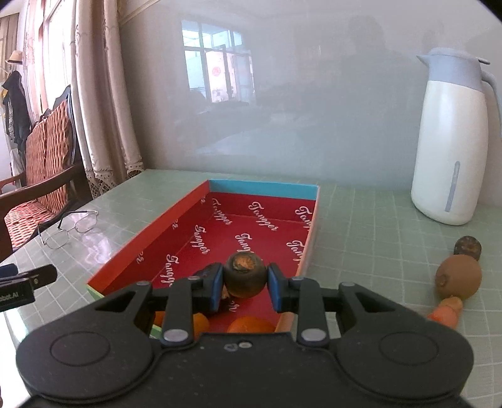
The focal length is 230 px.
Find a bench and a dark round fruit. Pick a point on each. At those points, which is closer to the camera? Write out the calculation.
Bench: pixel (361, 226), depth: about 30.0 cm
Dark round fruit: pixel (244, 275), depth: about 12.3 cm
Depths: 12.3 < 30.0
Answer: dark round fruit
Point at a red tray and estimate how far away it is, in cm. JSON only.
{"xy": [176, 229], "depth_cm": 29.0}
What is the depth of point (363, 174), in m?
0.42
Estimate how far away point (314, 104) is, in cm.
40.3
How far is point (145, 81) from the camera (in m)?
0.57
